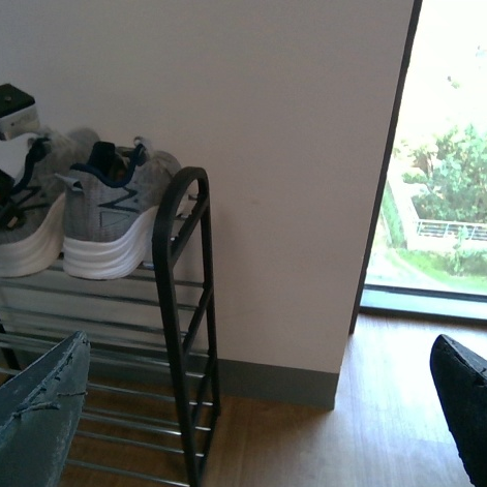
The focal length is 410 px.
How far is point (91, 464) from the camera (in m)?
0.788
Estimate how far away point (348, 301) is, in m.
0.692
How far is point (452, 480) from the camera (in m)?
0.742
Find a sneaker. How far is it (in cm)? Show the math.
Location: (23, 250)
Endpoints: (7, 276), (57, 132)
Apparent span = √((57 − 7)² + (276 − 132)²) = 152 px
Real span ≈ 15.4 cm
Depth = focal length × real span ÷ apparent span = 410 × 15.4 ÷ 152 = 41.5 cm
